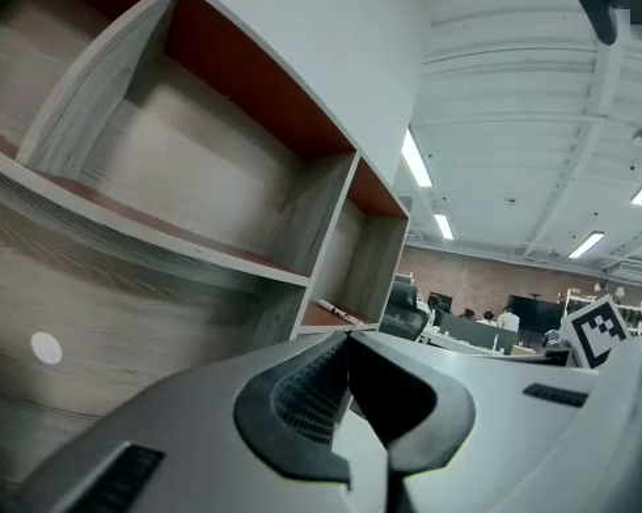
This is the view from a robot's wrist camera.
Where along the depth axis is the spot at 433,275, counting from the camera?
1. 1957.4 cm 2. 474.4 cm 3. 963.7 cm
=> 2.
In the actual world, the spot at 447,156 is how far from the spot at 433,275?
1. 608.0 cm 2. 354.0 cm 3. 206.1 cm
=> 2.
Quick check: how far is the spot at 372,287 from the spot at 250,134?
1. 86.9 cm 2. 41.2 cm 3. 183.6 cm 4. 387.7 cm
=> 2.
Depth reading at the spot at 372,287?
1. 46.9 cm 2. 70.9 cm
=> 1.
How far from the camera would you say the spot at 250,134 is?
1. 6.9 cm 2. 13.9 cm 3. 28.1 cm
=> 3.
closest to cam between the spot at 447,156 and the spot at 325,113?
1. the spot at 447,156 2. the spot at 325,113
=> 2.
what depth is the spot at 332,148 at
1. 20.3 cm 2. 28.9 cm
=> 2.
